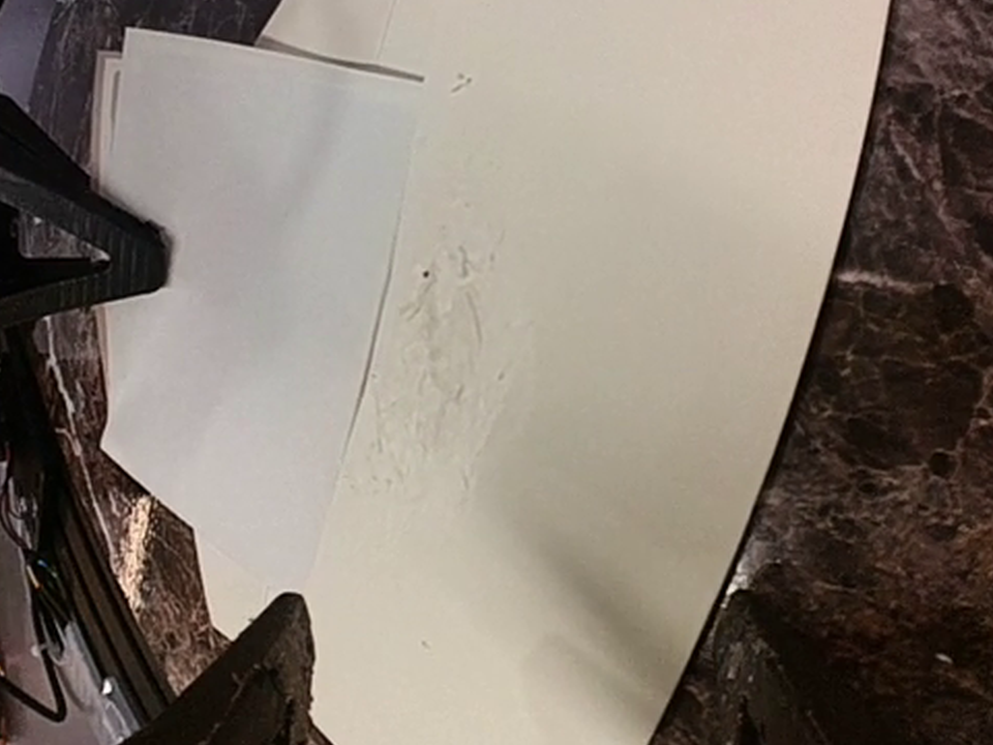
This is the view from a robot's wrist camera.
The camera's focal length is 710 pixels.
Nudge the letter at pixel x=253, y=272 a little leftward in the picture: are the envelope at pixel x=656, y=143 and the letter at pixel x=253, y=272 then further apart or closer together?
(A) further apart (B) closer together
(A) further apart
A hand sweeping in sideways from the left side of the frame would come level with which one first, the letter at pixel x=253, y=272 or the envelope at pixel x=656, y=143?
(A) the envelope (B) the letter
(B) the letter
